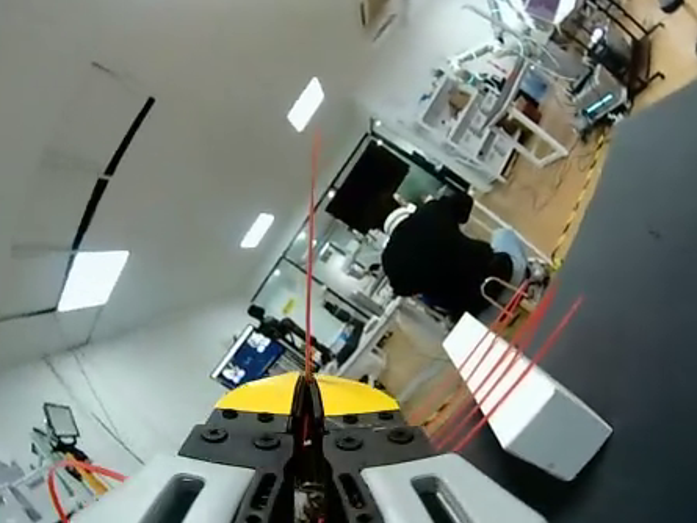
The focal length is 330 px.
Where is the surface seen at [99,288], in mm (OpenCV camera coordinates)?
(-2063, 281, 2194)

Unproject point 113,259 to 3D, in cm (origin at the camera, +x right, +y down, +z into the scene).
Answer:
(-187.5, 1.9, 217.6)

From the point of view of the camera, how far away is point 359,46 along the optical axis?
12.061ft

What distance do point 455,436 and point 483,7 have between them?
20.240 ft

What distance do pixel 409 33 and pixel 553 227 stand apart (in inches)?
160.99

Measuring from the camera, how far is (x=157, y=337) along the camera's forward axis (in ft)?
11.459

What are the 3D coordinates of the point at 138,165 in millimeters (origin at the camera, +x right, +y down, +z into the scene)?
(-1448, -654, 1889)

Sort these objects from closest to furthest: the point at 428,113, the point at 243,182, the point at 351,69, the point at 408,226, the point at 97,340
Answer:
the point at 408,226 < the point at 97,340 < the point at 243,182 < the point at 351,69 < the point at 428,113

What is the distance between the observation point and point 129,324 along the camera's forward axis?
312.0 centimetres

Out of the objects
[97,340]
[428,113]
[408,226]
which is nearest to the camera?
[408,226]

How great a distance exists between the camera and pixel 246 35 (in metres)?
1.933

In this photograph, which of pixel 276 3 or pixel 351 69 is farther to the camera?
pixel 351 69

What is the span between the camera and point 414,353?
11.436 ft

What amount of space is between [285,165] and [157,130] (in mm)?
2544

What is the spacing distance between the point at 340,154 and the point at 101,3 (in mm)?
5233

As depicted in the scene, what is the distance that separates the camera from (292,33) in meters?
2.389

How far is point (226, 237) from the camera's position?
412.3cm

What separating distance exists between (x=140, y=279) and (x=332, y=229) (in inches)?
129.36

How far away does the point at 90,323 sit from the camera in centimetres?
237.4

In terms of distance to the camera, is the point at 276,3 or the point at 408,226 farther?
the point at 276,3

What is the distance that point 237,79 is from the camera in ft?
7.292

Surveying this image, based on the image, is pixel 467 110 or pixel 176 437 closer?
pixel 176 437

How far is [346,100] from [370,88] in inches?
17.92
